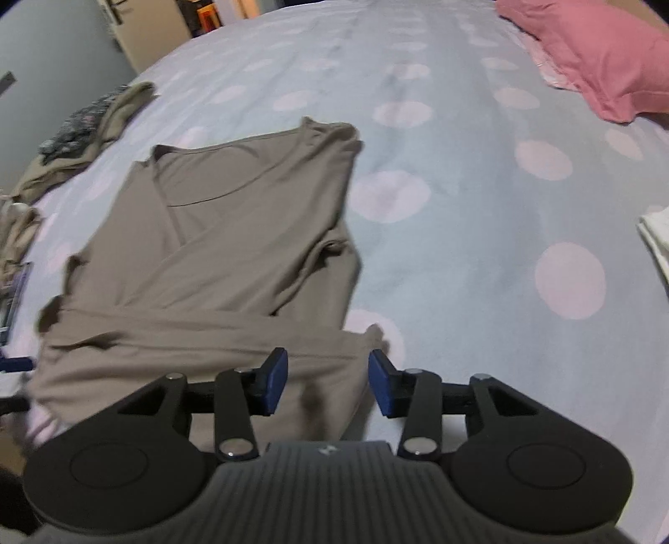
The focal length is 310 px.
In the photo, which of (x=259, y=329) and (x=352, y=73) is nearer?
(x=259, y=329)

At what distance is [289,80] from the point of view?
47.2 centimetres

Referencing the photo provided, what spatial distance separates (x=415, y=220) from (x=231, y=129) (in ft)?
1.054

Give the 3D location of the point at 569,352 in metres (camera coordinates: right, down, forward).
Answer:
(0.168, 0.051, 0.171)

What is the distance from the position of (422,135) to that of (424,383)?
0.312 meters

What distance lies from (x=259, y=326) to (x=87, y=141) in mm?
656

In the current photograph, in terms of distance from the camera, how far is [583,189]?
0.236 m

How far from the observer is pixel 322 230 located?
0.255m

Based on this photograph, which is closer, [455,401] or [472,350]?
[455,401]

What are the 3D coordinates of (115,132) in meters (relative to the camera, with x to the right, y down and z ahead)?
(-0.493, -0.337, 0.522)

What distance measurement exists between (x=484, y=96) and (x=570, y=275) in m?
0.295

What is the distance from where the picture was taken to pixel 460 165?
28.1 cm

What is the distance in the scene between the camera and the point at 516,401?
0.068 m

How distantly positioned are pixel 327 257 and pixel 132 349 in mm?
190

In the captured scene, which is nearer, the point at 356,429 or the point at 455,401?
the point at 455,401

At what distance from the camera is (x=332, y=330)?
0.668 feet

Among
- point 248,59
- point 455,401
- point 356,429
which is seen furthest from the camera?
point 248,59

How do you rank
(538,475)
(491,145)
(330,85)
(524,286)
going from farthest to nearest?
1. (330,85)
2. (491,145)
3. (524,286)
4. (538,475)

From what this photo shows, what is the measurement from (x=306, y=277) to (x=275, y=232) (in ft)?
0.182

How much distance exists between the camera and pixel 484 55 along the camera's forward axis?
0.430 m

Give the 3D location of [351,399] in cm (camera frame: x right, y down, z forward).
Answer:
(1.1, 7.1, 17.8)

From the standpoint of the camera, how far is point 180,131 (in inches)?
17.91

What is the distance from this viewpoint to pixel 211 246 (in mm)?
275
